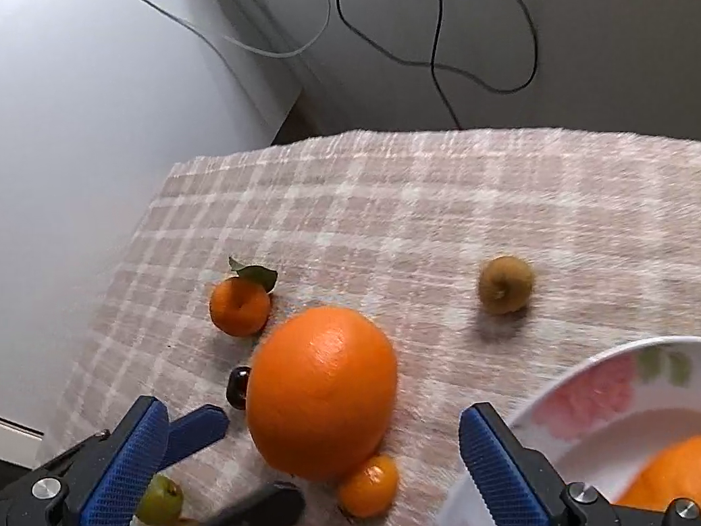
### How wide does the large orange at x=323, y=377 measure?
Just about 2.4 inches.

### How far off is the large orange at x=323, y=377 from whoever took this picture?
Depth: 6.1 inches.

